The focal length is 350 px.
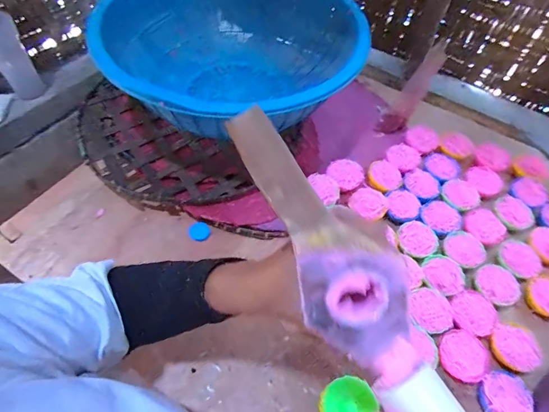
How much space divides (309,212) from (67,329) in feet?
0.739

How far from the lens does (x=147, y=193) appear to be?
1.778 ft

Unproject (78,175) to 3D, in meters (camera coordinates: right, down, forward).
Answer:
(-0.326, -0.051, 0.582)

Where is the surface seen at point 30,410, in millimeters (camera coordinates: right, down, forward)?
(-152, 127, 217)

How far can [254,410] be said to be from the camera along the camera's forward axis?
1.394ft

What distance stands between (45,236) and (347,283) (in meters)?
0.481

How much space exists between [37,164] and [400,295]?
2.723 ft

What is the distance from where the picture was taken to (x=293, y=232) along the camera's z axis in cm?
21.9

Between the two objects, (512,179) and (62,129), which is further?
(62,129)

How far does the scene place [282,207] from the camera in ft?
0.711

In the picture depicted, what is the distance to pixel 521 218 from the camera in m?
0.569

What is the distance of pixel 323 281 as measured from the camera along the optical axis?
0.736ft

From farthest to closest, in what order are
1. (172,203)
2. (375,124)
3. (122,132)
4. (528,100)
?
(528,100), (375,124), (122,132), (172,203)

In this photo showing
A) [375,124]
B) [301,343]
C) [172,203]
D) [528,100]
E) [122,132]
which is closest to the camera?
[301,343]

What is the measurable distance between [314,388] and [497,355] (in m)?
0.247

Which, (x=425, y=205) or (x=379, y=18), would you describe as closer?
(x=425, y=205)

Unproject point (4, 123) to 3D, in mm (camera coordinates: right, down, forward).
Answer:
(-559, -170, 722)

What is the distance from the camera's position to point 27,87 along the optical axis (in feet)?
2.579

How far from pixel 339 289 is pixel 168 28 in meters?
0.638

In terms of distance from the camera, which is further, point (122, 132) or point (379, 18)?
point (379, 18)

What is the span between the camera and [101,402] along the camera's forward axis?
25.9cm

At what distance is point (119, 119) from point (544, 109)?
2.961ft

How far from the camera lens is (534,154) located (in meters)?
0.651
